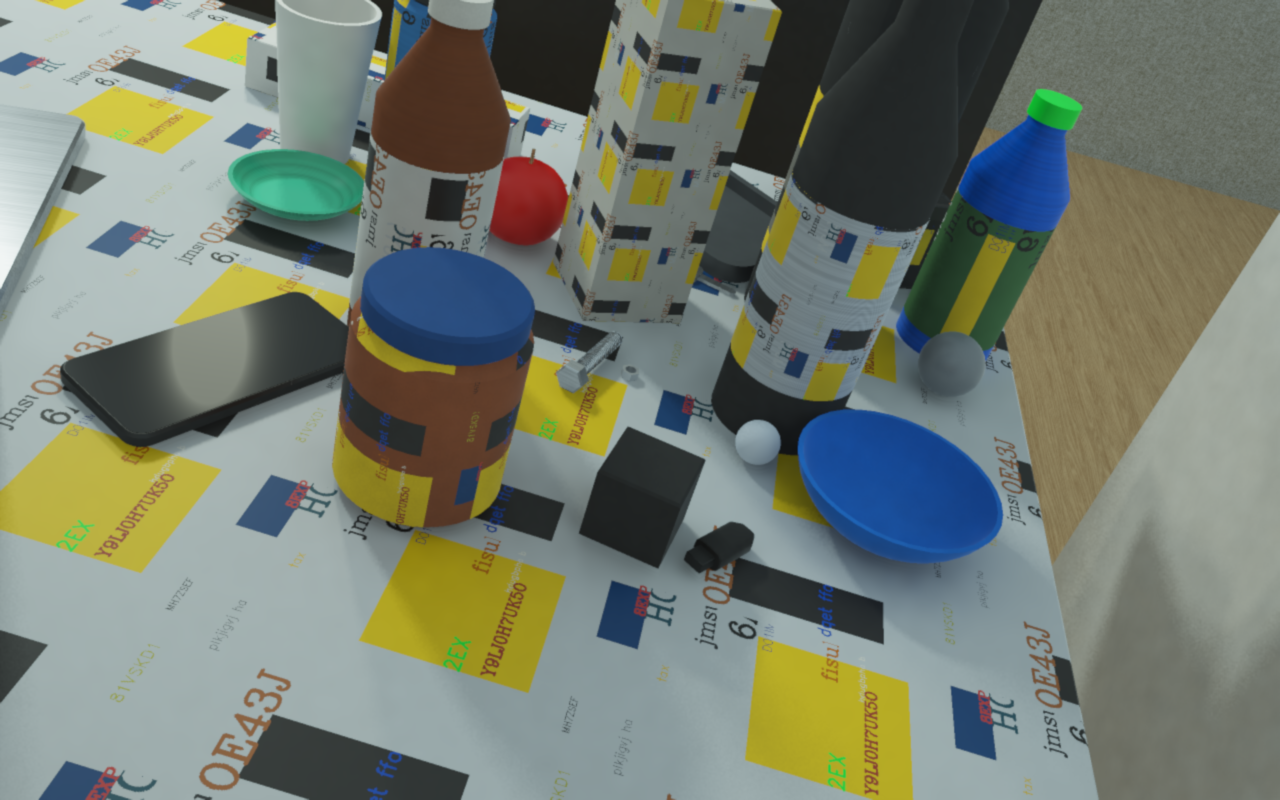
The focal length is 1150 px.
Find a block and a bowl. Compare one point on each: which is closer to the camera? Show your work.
Block: pixel (641, 496), depth ≈ 53.5 cm
Bowl: pixel (897, 487), depth ≈ 65.3 cm
Compare the depths: 53.5 < 65.3
Answer: block
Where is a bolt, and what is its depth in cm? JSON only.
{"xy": [581, 368], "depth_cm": 64.7}
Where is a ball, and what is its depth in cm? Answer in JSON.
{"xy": [758, 442], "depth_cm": 62.6}
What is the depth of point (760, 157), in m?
1.23
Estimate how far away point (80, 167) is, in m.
0.71
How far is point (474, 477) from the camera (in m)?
0.52
